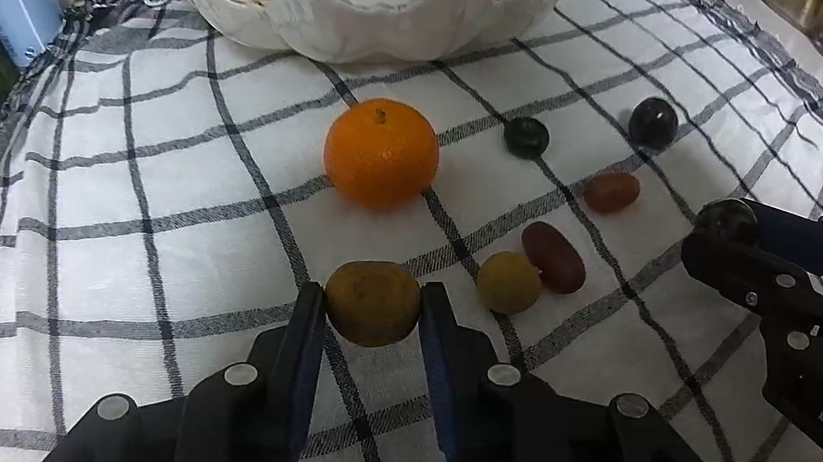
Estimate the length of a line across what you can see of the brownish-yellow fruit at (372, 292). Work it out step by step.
Real span ~ 2.5 cm
Edges: (372, 260), (372, 347)
Apparent span = 347 - 260 = 87 px
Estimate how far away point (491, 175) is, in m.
0.191
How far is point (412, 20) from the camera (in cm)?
17.8
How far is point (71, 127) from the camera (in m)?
0.229
